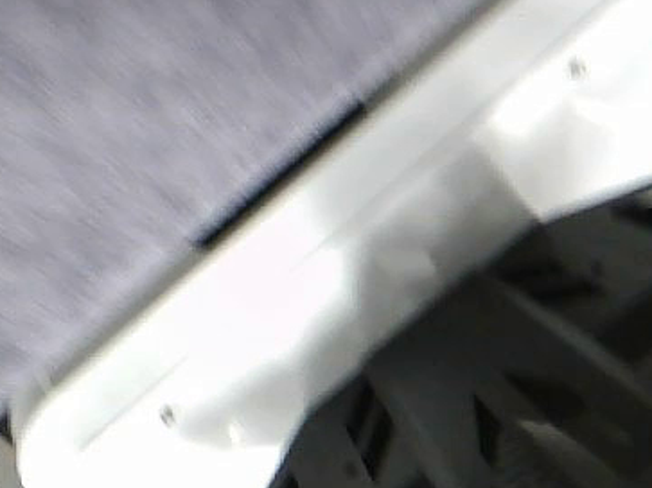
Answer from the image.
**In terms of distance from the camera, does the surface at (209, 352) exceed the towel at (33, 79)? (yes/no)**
yes

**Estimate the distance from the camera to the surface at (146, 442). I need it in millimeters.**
The surface at (146, 442) sits 497 mm from the camera.

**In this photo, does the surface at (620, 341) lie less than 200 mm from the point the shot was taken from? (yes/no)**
no

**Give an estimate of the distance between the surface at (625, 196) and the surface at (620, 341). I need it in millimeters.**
As the crow flies, the surface at (625, 196) to the surface at (620, 341) is 106 mm.

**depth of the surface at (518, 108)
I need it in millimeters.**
In camera coordinates, the surface at (518, 108) has a depth of 480 mm.

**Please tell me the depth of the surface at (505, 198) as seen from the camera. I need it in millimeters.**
From the look of it, the surface at (505, 198) is 508 mm from the camera.

